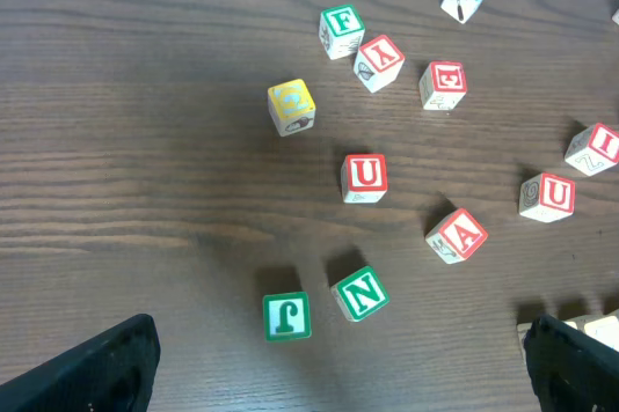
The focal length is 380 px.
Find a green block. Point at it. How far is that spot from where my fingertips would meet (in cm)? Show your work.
Where the fingertips would meet: pixel (335, 337), depth ≈ 9.5 cm
Green block: pixel (285, 306), depth ≈ 25.3 cm
Ahead = object depth − fingertip depth = 25.3 − 9.5 = 15.8 cm
Right of the fingertips ≈ -3.5 cm
Down from the fingertips ≈ 3.5 cm
Straight-line distance = √(ahead² + right² + down²) = √(15.8² + (-3.5)² + 3.5²) = 16.6 cm
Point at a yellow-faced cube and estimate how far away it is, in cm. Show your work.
Location: (291, 100)
Opposite edges: (283, 83), (299, 130)
Size in pixels = √((299 − 283)² + (130 − 83)²) = 50 px
Real size ≈ 3.9 cm
Distance from the camera = focal length × real size / size in pixels = 380 × 3.9 / 50 = 29.6 cm
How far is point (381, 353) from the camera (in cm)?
28.2
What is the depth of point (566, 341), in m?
0.08
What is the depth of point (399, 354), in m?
0.28
